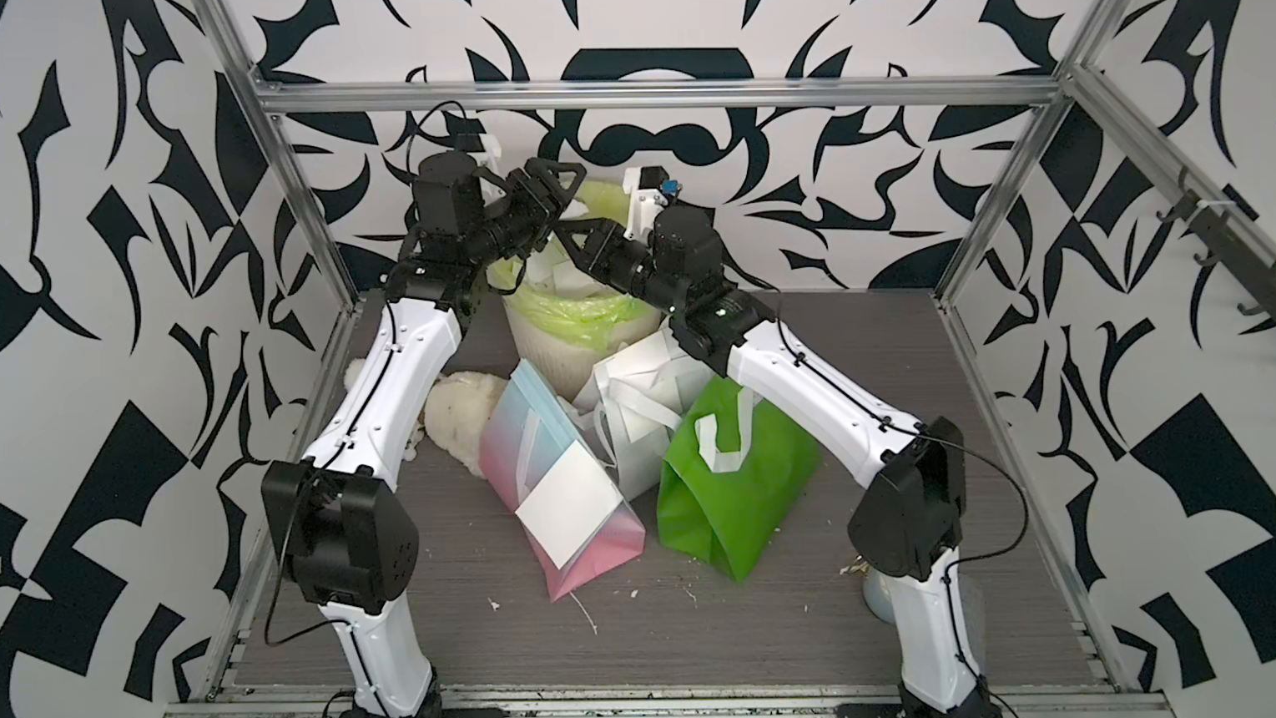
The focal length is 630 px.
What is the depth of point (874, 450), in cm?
53.5
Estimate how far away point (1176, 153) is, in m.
0.771
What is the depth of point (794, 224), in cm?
118.6
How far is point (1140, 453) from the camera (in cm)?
83.5
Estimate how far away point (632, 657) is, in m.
0.820
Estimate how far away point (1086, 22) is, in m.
0.890
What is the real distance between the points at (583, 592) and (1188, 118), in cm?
95.8
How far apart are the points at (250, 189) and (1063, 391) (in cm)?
129.7
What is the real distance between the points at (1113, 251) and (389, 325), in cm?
94.9
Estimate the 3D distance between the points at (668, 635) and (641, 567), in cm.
9.8
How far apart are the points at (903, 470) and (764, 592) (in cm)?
42.4
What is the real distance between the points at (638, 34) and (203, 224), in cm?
66.4
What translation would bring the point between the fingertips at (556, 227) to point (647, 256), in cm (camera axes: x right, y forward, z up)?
10.8, -7.6, -4.8
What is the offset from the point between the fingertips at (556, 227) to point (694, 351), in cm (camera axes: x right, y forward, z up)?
15.5, -12.7, -15.4
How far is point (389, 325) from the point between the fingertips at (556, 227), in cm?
27.7
